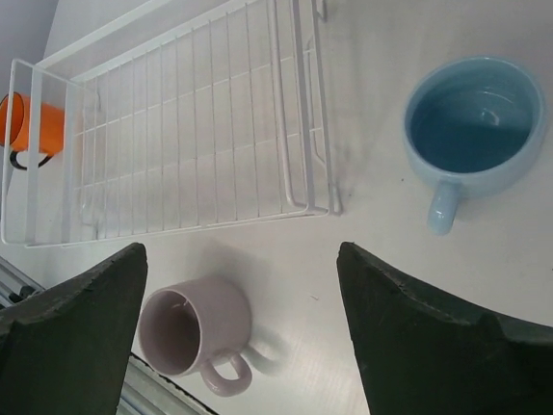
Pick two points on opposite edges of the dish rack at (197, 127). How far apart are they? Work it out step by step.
Physical span ≈ 29.1 cm
Edges: (149, 2), (175, 230)
Span in pixels = √((175 - 149)² + (230 - 2)²) = 229 px
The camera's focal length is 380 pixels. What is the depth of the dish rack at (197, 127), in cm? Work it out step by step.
Depth = focal length × physical span / span in pixels = 380 × 29.1 / 229 = 48.3 cm
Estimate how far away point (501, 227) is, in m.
0.323
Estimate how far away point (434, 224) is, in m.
0.292
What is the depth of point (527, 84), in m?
0.259
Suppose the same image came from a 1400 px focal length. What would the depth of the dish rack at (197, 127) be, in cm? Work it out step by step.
Depth = focal length × physical span / span in pixels = 1400 × 29.1 / 229 = 177.9 cm
